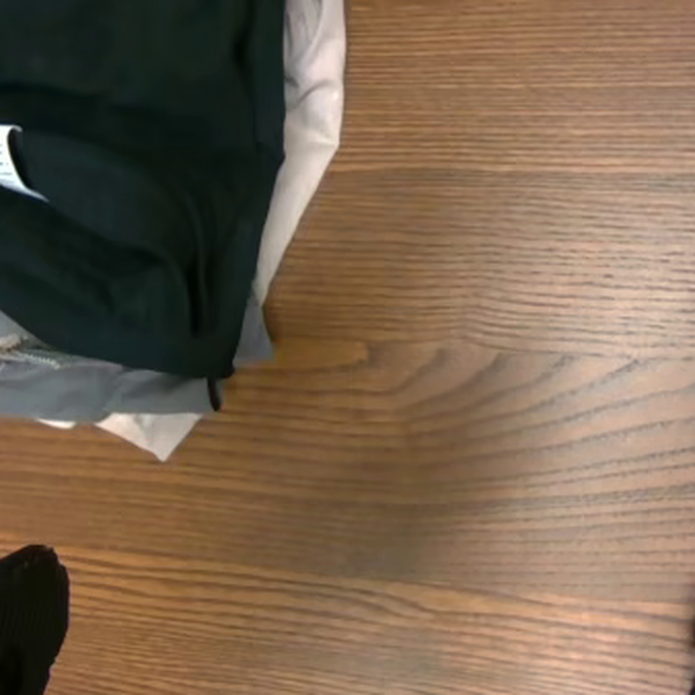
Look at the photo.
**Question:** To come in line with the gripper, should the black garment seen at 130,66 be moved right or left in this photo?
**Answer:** Right

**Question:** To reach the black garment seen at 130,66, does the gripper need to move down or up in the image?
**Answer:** Up

